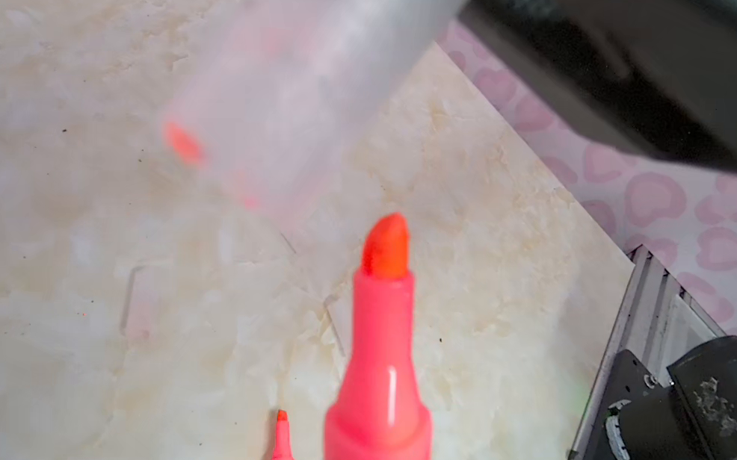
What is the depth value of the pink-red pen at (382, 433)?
2.5in
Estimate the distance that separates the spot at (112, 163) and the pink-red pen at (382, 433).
12.5in
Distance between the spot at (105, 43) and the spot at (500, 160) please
16.3in
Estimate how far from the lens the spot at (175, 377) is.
10.9in
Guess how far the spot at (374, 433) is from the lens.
2.5in
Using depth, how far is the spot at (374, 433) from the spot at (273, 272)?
11.4in
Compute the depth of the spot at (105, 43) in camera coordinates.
14.8in
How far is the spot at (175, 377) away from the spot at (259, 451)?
2.4in
